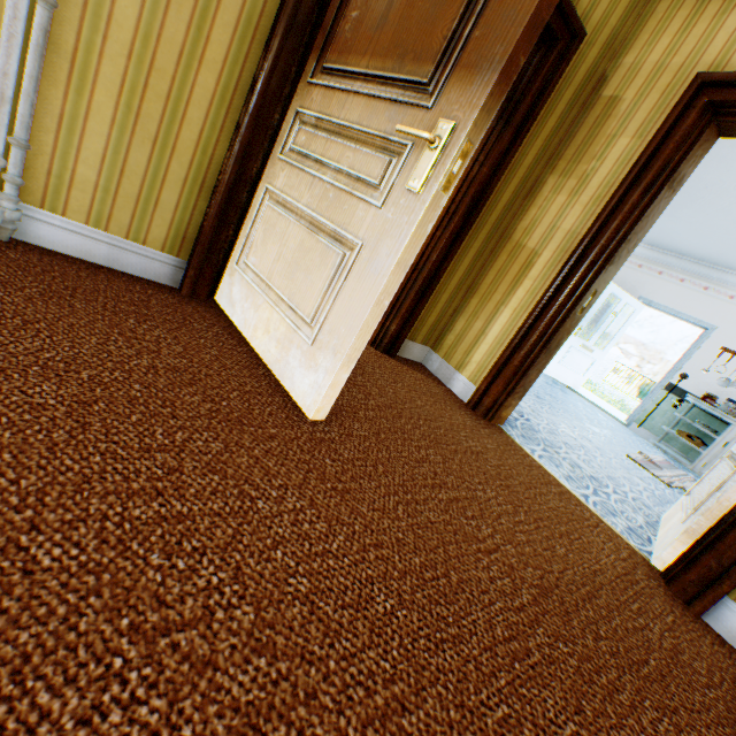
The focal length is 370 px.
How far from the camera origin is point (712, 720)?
1.17 metres

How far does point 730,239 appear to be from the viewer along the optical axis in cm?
542

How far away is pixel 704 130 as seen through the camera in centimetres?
216

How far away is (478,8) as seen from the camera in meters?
1.19

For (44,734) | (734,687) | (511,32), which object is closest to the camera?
(44,734)

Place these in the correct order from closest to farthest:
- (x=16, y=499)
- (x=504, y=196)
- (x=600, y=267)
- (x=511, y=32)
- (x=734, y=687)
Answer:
(x=16, y=499), (x=511, y=32), (x=734, y=687), (x=600, y=267), (x=504, y=196)

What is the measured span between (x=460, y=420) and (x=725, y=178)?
460cm

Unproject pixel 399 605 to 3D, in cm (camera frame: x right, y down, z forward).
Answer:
(8, 62, 96)

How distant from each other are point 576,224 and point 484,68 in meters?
1.78

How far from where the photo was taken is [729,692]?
135cm

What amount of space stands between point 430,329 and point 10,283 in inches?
104

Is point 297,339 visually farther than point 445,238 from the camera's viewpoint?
No

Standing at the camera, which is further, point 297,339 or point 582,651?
point 297,339

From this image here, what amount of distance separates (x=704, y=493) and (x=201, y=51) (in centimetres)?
349

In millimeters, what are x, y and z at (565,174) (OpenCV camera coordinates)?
(1451, -1425, 2707)

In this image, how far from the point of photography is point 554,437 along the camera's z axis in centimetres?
347

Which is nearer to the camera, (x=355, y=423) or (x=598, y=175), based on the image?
(x=355, y=423)

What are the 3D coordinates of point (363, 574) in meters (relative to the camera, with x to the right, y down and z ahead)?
(-0.01, 0.56, 0.99)

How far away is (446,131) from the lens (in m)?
1.22

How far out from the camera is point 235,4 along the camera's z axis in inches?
61.8

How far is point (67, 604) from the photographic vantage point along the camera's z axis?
63 centimetres

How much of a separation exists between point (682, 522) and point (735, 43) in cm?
274

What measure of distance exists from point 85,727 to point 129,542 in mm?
300
